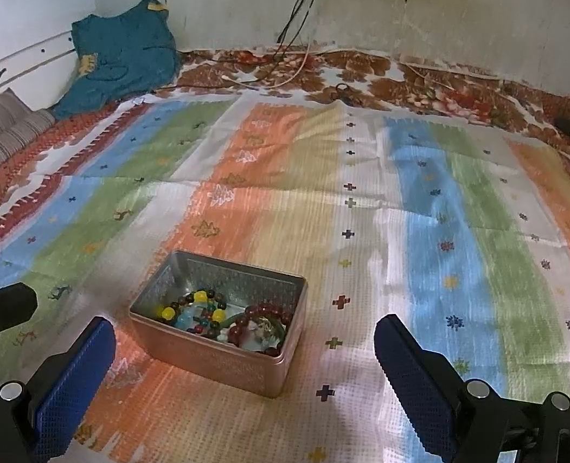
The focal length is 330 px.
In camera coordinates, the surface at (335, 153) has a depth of 594 mm.
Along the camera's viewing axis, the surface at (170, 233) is 427 mm out.
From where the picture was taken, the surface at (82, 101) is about 815 mm away.
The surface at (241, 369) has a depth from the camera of 249 mm.
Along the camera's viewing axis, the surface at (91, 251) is 393 mm out.
